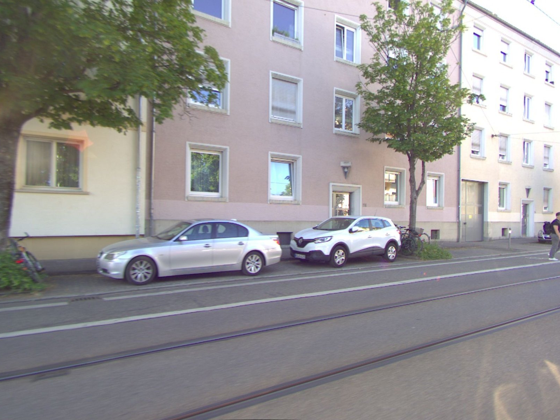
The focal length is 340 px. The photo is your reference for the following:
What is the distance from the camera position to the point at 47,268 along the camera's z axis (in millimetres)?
8180

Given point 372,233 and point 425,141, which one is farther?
point 425,141

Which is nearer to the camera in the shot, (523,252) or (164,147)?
(164,147)

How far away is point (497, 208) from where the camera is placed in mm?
23987

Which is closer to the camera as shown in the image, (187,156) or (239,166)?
(187,156)

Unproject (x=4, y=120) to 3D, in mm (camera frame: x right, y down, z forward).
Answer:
(-5772, -1792, 6928)

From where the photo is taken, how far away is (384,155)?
57.9 ft

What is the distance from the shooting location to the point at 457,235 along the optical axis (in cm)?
2124

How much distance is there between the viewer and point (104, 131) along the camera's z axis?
1035 centimetres

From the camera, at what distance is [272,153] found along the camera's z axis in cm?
1410

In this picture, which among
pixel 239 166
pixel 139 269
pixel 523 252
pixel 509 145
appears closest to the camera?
pixel 139 269

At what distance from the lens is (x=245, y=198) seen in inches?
524

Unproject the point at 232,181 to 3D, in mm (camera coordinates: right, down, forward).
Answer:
(-1836, -1038, 13012)

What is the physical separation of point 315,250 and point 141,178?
5.98 m

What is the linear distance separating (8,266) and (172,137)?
643 centimetres

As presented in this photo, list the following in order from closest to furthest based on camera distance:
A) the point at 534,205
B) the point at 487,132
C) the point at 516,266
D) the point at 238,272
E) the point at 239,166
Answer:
the point at 238,272 → the point at 516,266 → the point at 239,166 → the point at 487,132 → the point at 534,205

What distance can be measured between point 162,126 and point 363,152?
9631mm

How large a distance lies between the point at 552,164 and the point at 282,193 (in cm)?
2599

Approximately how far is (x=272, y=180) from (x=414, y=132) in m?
5.73

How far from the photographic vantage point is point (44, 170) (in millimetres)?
9966

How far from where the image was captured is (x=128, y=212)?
1077cm

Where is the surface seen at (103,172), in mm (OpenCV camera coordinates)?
(-5433, -1118, 10340)

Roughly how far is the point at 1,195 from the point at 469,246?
714 inches
